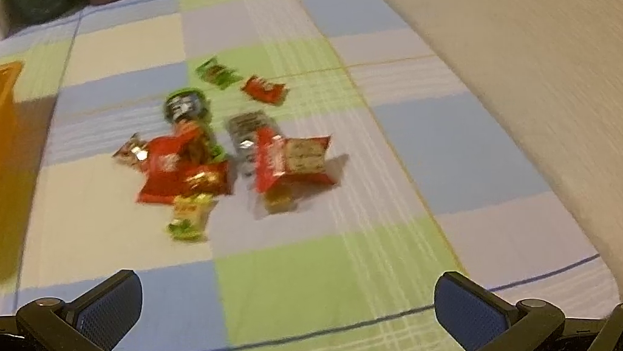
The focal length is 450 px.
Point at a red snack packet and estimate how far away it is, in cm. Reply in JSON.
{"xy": [270, 92], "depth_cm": 46.1}
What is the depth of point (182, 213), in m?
0.355
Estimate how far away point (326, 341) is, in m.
0.283
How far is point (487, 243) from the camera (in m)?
0.327
